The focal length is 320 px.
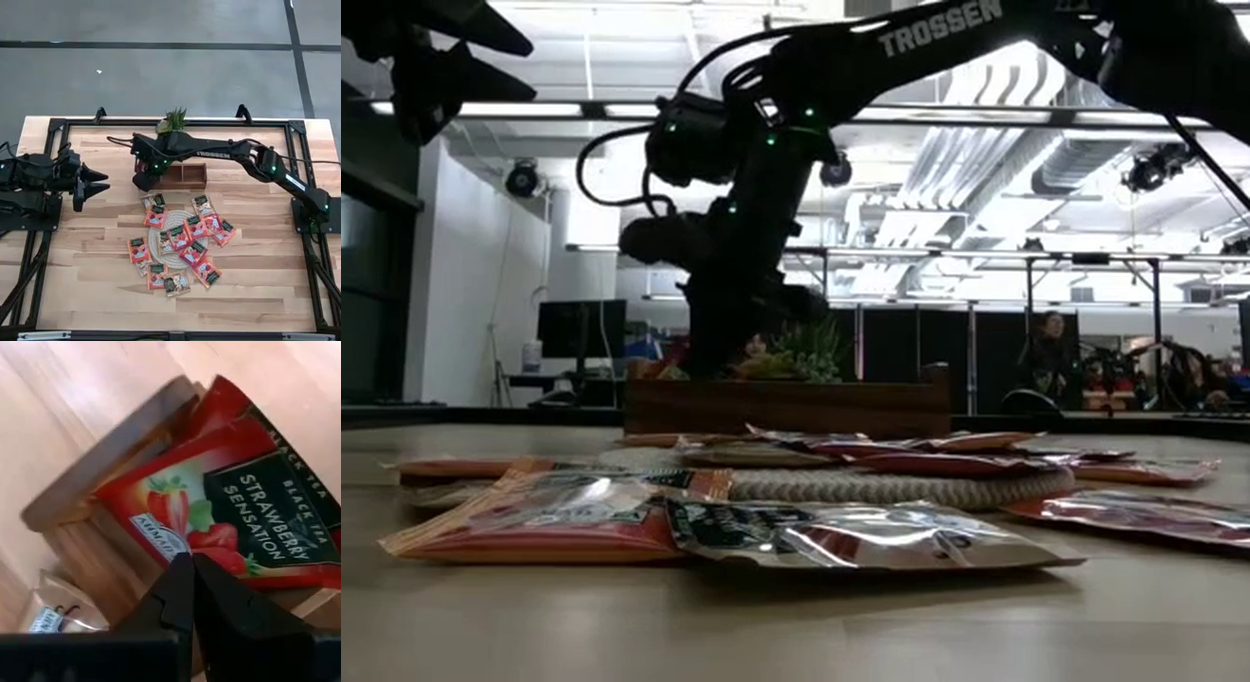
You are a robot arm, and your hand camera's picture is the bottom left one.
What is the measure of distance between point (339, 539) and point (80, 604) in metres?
0.124

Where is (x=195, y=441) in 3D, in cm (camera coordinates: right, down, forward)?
(0.7, -2.0, 9.1)

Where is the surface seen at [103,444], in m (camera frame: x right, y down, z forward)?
(-0.020, -0.020, 0.094)

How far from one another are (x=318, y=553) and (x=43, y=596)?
5.16 inches

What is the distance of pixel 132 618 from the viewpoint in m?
0.062

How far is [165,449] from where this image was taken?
0.099 m

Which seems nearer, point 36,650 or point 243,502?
point 36,650

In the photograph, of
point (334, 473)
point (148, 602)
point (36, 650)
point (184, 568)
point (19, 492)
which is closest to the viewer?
point (36, 650)

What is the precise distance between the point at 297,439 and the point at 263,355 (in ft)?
0.141

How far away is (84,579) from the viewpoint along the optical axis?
114mm

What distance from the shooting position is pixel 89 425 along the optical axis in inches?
6.37

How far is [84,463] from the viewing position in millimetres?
96

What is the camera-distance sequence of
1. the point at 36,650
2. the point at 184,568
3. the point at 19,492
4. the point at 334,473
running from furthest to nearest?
the point at 19,492, the point at 334,473, the point at 184,568, the point at 36,650

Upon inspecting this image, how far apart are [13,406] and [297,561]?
0.517 feet

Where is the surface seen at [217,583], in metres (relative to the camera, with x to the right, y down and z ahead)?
(0.012, 0.018, 0.079)

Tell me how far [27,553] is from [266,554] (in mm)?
128

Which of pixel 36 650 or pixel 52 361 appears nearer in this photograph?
pixel 36 650

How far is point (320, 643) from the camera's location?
35 millimetres

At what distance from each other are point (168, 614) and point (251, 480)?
0.045m

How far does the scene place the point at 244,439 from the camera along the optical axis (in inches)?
3.33

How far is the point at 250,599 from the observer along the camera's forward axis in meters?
0.071

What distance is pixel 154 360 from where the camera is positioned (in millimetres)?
156

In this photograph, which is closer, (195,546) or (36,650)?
(36,650)
